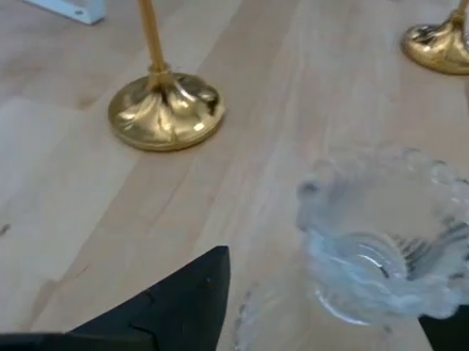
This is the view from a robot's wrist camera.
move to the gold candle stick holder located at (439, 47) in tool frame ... right: 4.2 in, up: 2.8 in, forward: 7.2 in
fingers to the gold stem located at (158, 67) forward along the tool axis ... 4.1 in
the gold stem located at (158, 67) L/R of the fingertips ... left
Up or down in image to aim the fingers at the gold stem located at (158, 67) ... up
